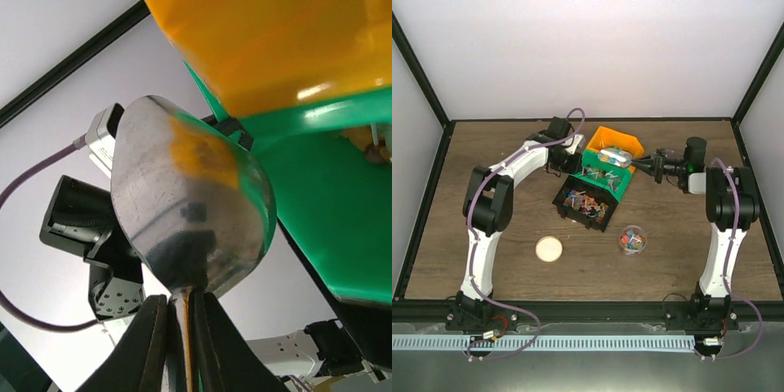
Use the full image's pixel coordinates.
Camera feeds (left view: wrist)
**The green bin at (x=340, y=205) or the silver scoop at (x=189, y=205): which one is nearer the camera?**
It's the silver scoop.

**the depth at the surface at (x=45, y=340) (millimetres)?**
Somewhere near 961 millimetres.

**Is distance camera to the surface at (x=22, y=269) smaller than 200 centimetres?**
yep

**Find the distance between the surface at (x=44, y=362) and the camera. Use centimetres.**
The camera is 98.3 centimetres from the surface at (x=44, y=362).

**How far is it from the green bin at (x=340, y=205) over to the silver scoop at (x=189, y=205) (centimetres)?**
Looks like 14.1 centimetres.

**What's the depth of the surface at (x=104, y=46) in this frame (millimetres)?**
737 millimetres from the camera.

